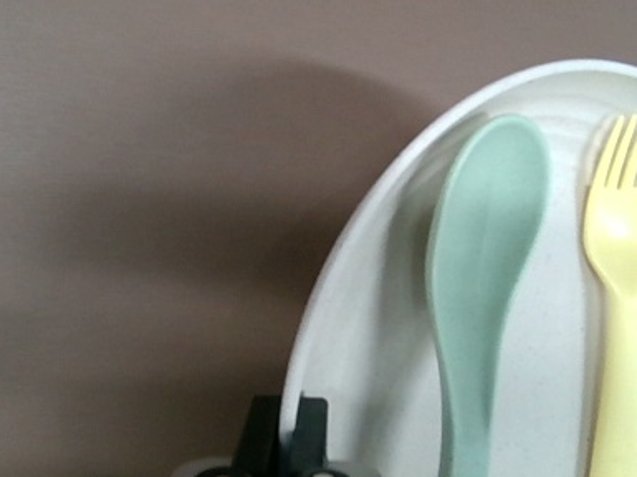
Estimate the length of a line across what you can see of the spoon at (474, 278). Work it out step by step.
Actual span ≈ 8.9 cm
Opposite edges: (441, 440), (509, 114)
Span in the image = sqrt((509 - 441)^2 + (440 - 114)^2) = 333 px
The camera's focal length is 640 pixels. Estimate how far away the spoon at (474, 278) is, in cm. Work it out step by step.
Depth = focal length * actual span / span in the image = 640 * 8.9 / 333 = 17.1 cm
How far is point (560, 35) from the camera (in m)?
0.285
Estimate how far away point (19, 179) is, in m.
0.212
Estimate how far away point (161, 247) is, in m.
0.229
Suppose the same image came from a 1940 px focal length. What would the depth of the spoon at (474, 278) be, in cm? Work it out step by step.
Depth = focal length * actual span / span in the image = 1940 * 8.9 / 333 = 51.8 cm
